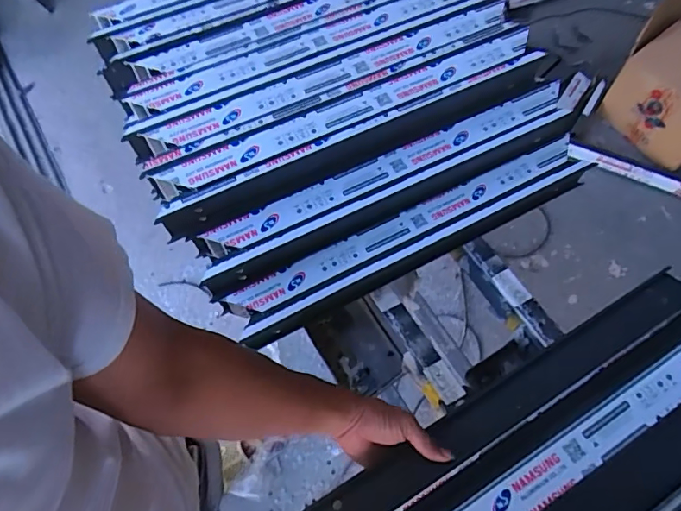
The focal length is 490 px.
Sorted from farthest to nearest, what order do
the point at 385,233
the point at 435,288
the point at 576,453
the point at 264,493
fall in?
the point at 435,288 > the point at 264,493 > the point at 385,233 > the point at 576,453

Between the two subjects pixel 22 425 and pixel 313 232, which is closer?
pixel 22 425

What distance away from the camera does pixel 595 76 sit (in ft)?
6.058

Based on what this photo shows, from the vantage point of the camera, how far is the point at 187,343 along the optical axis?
38.8cm

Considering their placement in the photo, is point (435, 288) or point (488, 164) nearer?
point (488, 164)

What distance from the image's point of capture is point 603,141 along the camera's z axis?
1.798 meters

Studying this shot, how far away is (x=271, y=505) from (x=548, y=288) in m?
1.043

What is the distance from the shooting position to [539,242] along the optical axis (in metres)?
1.648

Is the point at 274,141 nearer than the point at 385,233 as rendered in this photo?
Yes

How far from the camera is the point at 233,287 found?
2.132ft

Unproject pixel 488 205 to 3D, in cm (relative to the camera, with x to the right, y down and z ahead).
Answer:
(21.2, -7.1, 69.4)

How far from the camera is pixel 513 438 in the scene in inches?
22.15

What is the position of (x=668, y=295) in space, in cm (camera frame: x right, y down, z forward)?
(42.7, 5.2, 63.5)

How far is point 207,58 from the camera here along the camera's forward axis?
69.8 centimetres

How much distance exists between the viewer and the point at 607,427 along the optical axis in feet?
1.842

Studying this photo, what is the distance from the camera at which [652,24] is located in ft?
5.428

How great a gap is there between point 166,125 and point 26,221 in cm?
45.3

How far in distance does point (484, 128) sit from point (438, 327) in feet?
1.761

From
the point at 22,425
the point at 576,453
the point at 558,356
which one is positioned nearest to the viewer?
the point at 22,425

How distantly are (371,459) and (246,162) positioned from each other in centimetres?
38.7

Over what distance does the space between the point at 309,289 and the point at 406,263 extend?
14.2 centimetres

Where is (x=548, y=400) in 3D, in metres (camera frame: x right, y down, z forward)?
(0.245, 0.170, 0.579)

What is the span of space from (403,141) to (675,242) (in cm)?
137.7
